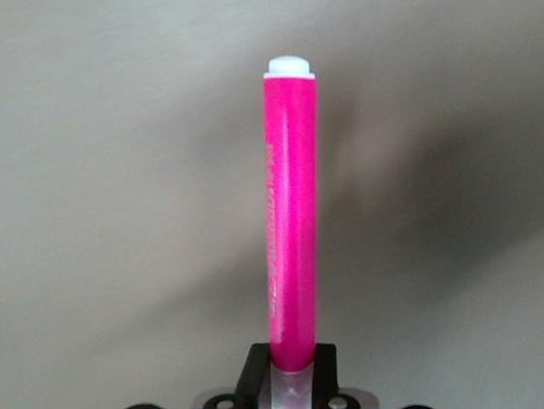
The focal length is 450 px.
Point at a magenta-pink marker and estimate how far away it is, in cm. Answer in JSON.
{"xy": [289, 82], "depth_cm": 12.0}
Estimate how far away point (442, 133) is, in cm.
17.4
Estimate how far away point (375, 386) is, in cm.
21.5
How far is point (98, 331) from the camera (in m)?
0.197
